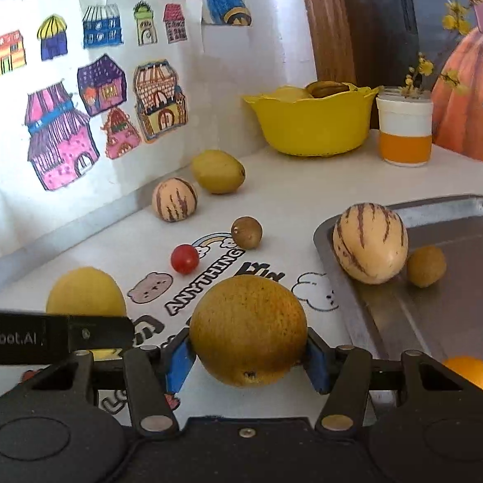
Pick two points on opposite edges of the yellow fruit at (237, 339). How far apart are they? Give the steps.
True size ~ 4.5 cm
Opposite edges: (205, 367), (292, 293)
Size in the image = sqrt((292 - 205)**2 + (367 - 293)**2) = 114 px
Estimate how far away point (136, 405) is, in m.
0.06
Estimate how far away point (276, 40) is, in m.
0.49
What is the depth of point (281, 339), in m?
0.11
